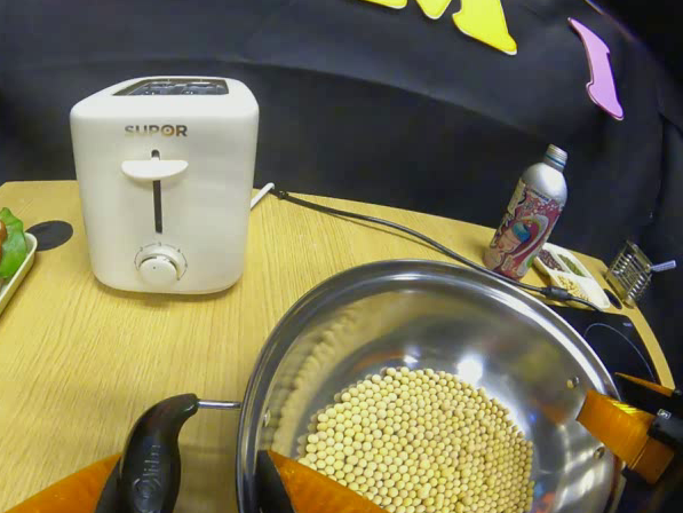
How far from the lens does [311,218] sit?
1.325ft

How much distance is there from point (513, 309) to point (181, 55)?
1.614ft

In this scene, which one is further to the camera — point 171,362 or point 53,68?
point 53,68

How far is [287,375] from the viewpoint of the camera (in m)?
0.160

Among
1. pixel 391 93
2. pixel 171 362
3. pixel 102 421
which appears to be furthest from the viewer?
pixel 391 93

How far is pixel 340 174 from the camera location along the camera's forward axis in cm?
56.9

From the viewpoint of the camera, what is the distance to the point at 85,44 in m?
0.325

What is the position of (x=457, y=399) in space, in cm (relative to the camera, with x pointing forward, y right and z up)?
(23.3, 8.9, -10.5)

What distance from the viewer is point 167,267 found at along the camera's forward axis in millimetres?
216

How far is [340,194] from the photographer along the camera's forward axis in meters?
0.588

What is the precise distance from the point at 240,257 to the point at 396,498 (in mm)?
206

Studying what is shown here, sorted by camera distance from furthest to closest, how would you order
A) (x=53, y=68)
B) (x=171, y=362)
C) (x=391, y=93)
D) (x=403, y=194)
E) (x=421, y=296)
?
(x=403, y=194)
(x=391, y=93)
(x=53, y=68)
(x=421, y=296)
(x=171, y=362)

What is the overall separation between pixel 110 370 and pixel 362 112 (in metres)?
0.509

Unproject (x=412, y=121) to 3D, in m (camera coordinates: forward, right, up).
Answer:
(0.555, 0.131, 0.243)

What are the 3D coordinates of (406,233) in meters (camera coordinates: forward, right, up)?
(0.438, 0.080, 0.033)

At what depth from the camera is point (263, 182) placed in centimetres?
53.9

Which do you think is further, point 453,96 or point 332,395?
point 453,96

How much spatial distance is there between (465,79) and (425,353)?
0.533 m

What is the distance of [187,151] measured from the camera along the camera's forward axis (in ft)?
0.608

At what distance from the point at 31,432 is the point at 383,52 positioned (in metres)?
0.635

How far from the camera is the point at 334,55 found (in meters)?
0.466

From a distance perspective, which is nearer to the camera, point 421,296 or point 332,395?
point 332,395

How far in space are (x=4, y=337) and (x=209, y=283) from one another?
15.5 centimetres
